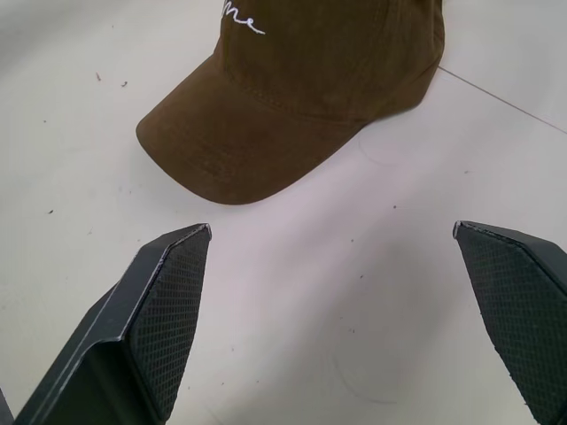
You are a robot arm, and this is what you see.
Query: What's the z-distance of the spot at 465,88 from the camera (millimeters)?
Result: 279
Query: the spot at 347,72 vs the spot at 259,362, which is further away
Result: spot at 347,72
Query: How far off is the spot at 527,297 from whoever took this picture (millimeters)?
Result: 72
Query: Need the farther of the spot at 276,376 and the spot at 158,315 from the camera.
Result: spot at 276,376
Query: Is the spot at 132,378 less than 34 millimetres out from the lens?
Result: no
